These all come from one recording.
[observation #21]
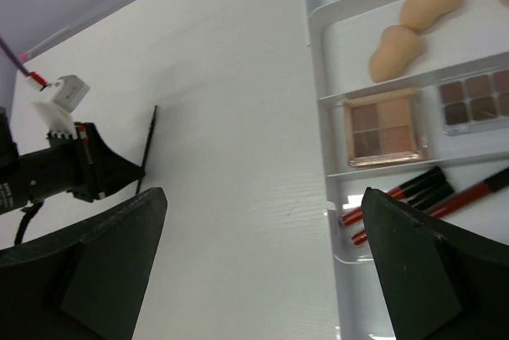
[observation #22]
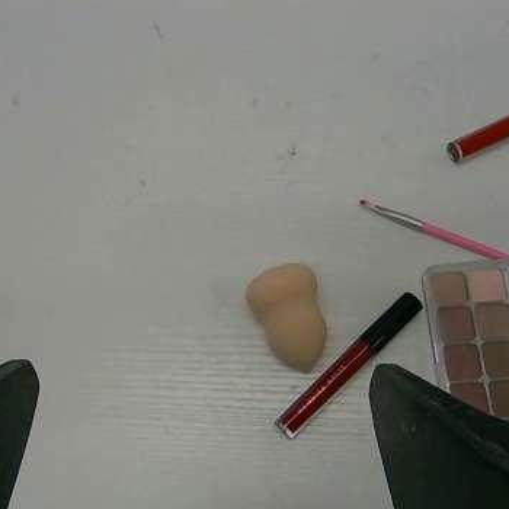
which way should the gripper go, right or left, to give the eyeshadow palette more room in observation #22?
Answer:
Left.
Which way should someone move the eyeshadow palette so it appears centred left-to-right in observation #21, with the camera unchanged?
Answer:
Left.
